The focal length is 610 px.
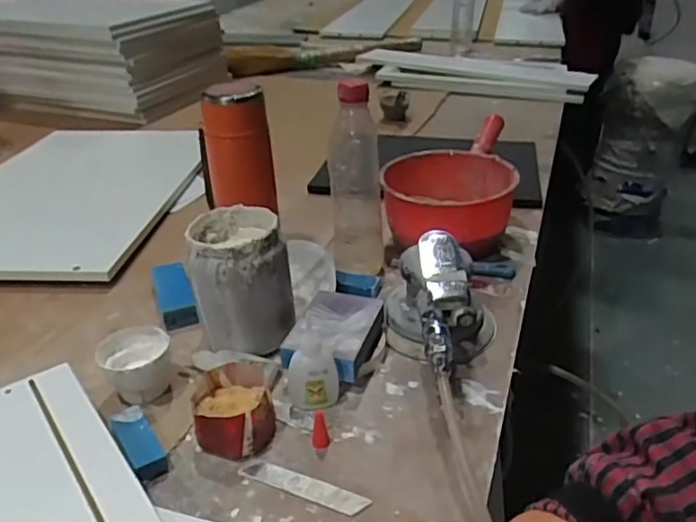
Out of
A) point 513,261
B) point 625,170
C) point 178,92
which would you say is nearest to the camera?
point 513,261

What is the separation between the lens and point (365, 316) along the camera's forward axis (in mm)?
567

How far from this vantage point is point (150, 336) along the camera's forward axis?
55.7cm

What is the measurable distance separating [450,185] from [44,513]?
1.983ft

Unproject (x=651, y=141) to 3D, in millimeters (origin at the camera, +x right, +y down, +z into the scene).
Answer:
(1200, -472, 2379)

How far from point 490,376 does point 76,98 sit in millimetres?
1153

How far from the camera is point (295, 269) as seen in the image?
68.8 centimetres

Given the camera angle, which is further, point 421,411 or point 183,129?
point 183,129

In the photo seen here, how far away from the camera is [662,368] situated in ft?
6.097

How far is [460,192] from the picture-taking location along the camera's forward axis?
0.832 meters

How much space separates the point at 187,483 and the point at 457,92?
1180 mm

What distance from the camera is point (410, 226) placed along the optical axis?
0.707 m

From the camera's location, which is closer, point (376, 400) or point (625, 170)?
point (376, 400)

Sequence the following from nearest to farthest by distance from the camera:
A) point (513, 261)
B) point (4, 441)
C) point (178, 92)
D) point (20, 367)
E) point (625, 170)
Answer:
point (4, 441), point (20, 367), point (513, 261), point (178, 92), point (625, 170)

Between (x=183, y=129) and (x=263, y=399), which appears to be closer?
(x=263, y=399)

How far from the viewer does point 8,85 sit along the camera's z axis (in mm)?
1365

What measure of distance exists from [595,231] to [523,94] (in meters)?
1.275

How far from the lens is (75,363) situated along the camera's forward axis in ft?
1.970

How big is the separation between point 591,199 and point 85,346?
8.094 feet

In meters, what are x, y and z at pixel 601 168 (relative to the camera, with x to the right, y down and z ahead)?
(1.075, -0.392, 2.555)

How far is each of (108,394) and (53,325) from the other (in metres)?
0.154

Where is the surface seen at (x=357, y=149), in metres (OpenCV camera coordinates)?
(0.011, -0.124, 0.679)

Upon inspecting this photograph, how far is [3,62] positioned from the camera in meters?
1.329
